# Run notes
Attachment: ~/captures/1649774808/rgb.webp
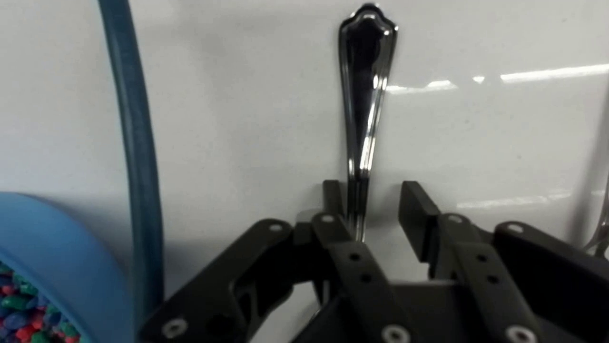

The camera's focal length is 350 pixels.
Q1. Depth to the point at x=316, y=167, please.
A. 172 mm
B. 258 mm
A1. A.

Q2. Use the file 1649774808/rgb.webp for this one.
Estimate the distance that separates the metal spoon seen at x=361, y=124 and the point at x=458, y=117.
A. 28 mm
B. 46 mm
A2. B.

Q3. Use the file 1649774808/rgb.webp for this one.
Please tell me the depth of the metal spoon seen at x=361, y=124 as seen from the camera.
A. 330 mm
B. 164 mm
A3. B.

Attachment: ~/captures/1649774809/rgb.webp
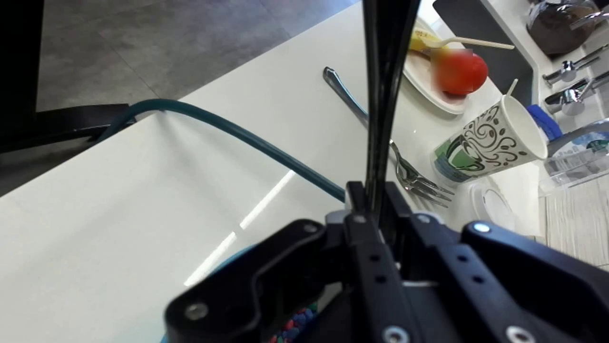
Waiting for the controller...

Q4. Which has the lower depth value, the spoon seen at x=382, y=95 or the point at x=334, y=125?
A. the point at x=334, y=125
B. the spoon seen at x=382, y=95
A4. B.

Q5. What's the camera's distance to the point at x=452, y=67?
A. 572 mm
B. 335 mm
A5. A.

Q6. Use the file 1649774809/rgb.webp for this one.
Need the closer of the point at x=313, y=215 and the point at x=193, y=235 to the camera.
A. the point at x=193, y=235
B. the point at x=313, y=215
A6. A.

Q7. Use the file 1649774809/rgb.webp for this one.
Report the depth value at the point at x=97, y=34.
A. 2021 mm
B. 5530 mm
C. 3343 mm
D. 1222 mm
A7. D.

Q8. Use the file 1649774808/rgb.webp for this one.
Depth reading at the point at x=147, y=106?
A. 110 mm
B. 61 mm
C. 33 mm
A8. A.

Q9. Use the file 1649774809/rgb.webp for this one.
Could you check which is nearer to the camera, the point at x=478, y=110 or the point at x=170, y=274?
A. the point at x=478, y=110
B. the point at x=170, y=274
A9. B.

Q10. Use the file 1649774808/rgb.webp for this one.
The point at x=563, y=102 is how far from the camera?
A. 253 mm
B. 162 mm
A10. B.

